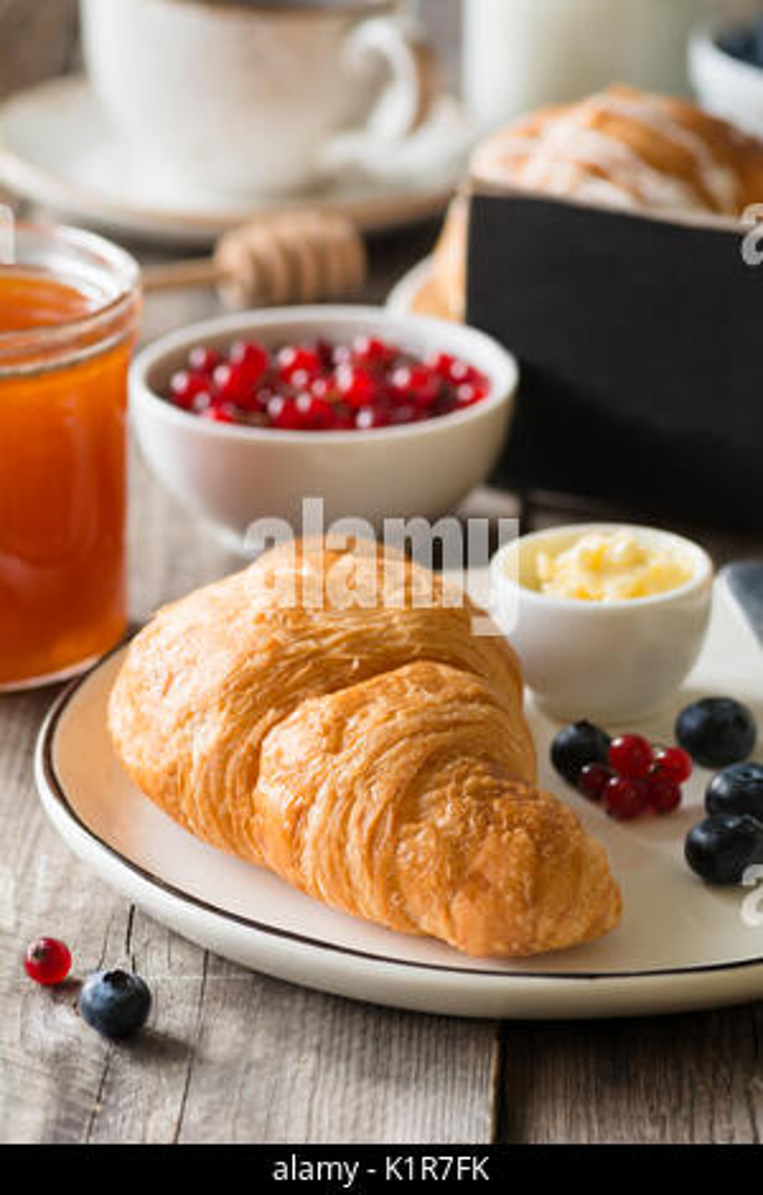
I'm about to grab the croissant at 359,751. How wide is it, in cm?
7.6 centimeters.

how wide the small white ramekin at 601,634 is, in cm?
5.4 centimeters.

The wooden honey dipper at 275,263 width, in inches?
1.3 inches.

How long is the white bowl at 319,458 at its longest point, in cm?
10.6 centimeters.

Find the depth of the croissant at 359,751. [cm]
60.2 centimeters.

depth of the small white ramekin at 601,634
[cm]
68.9 centimeters.

